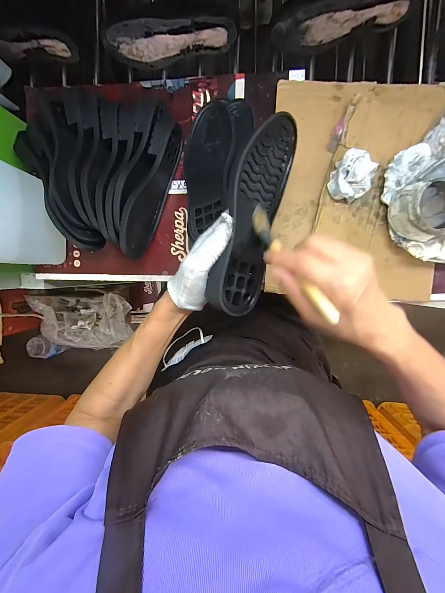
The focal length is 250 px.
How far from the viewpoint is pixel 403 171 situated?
354 mm

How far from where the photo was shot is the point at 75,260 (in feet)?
1.45

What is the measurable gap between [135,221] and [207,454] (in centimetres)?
31.0

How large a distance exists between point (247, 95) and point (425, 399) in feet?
1.58

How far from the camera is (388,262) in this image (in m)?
0.38

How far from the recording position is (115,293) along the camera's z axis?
1012 millimetres

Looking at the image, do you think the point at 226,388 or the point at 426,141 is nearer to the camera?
the point at 226,388

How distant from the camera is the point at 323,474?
17.6 cm

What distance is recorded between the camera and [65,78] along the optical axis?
1.528 ft

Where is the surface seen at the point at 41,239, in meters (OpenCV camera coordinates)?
(-0.277, -0.086, 0.378)

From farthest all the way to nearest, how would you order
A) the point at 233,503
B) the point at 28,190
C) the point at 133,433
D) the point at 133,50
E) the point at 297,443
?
the point at 133,50, the point at 28,190, the point at 133,433, the point at 297,443, the point at 233,503

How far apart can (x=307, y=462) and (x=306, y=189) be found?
0.36m

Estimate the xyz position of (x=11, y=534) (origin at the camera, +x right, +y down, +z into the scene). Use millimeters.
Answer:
(-143, 161, 168)

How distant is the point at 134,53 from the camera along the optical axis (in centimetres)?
40.7

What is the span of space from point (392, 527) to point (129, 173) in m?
0.45

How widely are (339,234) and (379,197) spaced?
7.8cm

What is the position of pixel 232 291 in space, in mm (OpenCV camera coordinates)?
(11, -5, 266)

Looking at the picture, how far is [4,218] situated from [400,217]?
1.701 ft

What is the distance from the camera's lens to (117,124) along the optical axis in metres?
0.36

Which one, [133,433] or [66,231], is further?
[66,231]

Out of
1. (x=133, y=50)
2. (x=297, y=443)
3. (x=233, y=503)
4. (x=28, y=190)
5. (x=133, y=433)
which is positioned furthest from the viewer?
(x=133, y=50)

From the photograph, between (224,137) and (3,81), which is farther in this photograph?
(3,81)

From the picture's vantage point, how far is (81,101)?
362 mm
